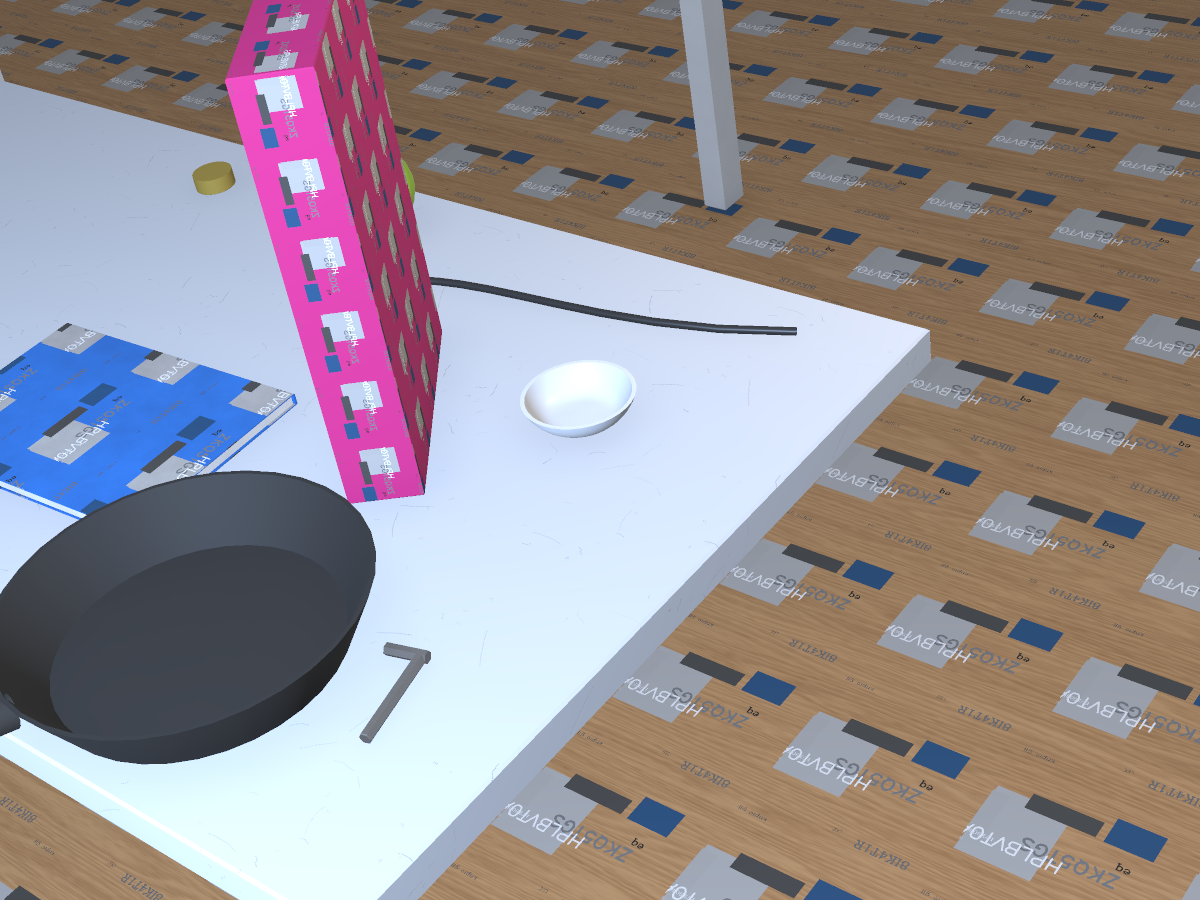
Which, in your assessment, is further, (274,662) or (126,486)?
(126,486)

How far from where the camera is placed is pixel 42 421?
1.337 metres

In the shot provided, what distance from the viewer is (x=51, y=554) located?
115.6 centimetres

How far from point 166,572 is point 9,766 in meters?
1.003

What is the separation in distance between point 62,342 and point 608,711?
2.648 ft

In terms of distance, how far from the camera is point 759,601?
2.103 metres

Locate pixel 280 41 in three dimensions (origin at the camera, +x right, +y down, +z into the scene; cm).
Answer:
(-18.7, -23.9, 106.4)

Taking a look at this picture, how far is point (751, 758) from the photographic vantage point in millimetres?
1911

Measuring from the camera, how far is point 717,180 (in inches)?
109.94

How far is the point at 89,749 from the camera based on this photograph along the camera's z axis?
1041 mm

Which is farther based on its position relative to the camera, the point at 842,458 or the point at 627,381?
the point at 842,458

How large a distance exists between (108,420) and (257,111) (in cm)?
36.7

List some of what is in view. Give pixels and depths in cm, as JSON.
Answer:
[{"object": "hex key", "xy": [398, 687], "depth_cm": 105.9}, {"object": "box", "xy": [342, 233], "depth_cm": 109.3}]

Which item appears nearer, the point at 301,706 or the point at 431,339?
the point at 301,706

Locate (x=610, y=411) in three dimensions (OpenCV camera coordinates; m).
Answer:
(0.007, -0.026, 1.253)

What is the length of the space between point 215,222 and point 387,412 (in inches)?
18.49

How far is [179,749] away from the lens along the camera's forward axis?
3.366 feet

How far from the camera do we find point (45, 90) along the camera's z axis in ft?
11.732
